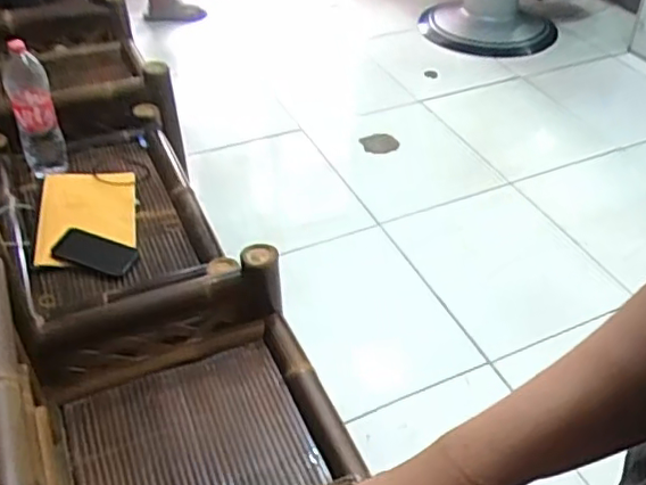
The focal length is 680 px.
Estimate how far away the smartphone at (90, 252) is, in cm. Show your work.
Opposite edges: (58, 240), (133, 265)
Actual span across the view ≈ 16.1 cm
Apparent span = √((133 - 58)² + (265 - 240)²) = 79 px
Distance = focal length · actual span / apparent span = 680 · 16.1 / 79 = 138.6 cm
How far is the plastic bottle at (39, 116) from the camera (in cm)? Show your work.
Opposite edges: (13, 38), (51, 174)
Actual span across the view ≈ 30.1 cm
Apparent span = √((51 - 13)² + (174 - 38)²) = 141 px
Distance = focal length · actual span / apparent span = 680 · 30.1 / 141 = 145.2 cm
